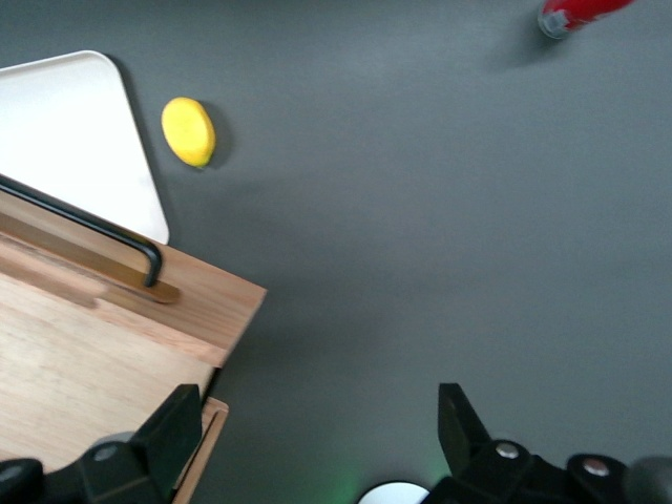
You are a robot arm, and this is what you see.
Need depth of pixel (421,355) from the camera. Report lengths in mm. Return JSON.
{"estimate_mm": 615}

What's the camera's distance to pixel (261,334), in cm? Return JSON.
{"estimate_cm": 60.4}

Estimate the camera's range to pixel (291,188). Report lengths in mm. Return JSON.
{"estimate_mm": 549}

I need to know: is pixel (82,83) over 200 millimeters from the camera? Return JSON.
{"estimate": true}

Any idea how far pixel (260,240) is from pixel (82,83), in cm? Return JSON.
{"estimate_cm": 30.1}

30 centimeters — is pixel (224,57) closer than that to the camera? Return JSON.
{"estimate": false}

